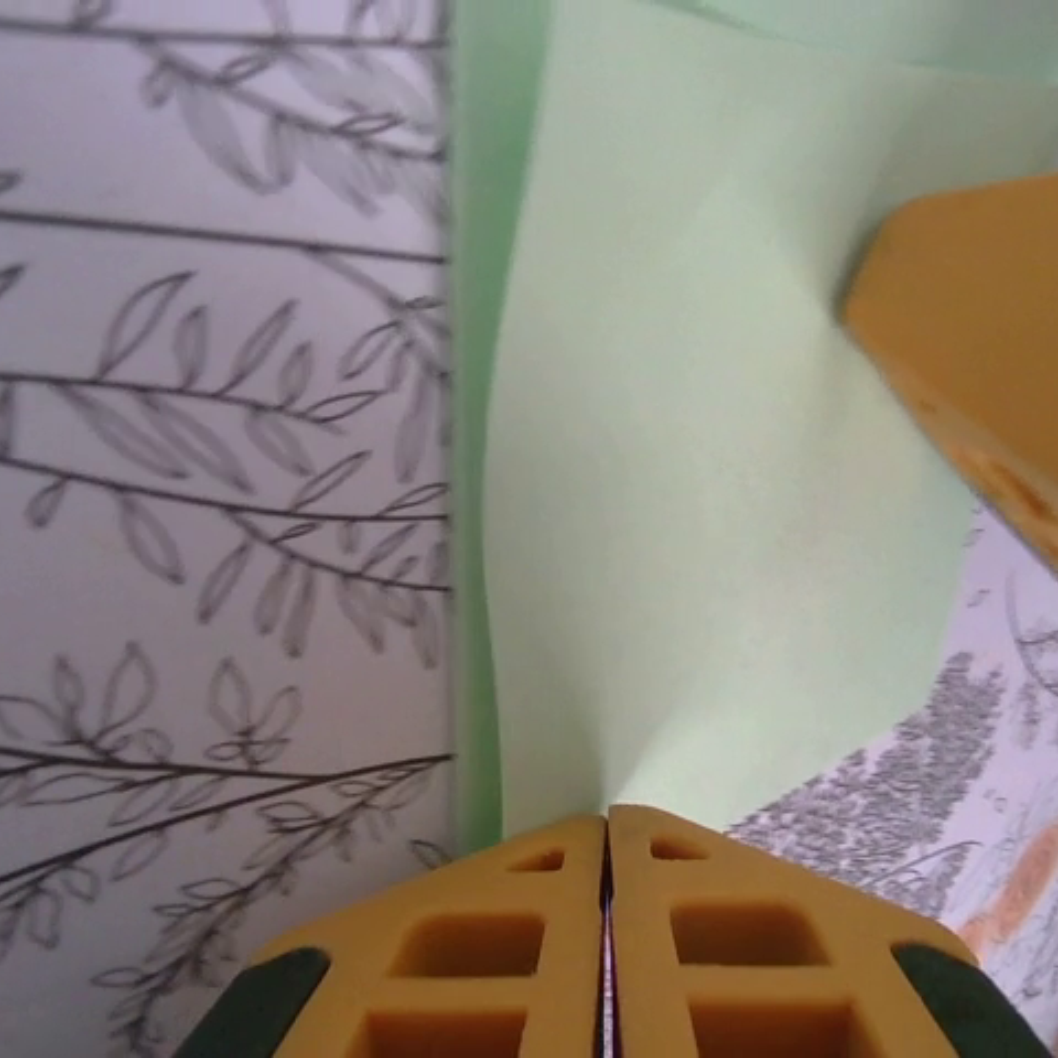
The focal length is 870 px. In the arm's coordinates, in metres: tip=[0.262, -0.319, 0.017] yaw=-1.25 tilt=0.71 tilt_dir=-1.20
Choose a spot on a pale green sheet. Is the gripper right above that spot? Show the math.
Pale green sheet: pixel (724, 527)
Going straight down, the gripper lands at: (571, 822)
Gap right in the picture ≈ 0.023 m
Gap up in the picture ≈ 0.030 m
Picture right, in the arm's axes = (cos(yaw), sin(yaw)) = (cos(-1.25), sin(-1.25)) = (0.315, -0.949)
Picture up, in the arm's axes = (-sin(yaw), cos(yaw)) = (0.949, 0.315)
Move = gap right × picture right + gap up × picture up = 0.023 × (0.315, -0.949) + 0.030 × (0.949, 0.315) = (0.036, -0.012) m
New position = tip + move = (0.262, -0.319) + (0.036, -0.012) = (0.298, -0.331) m
Distance to move = √(0.036² + (-0.012)²) = 0.038 m
Lined up (within 0.02 m)? 0.038 ≥ 0.02, so no
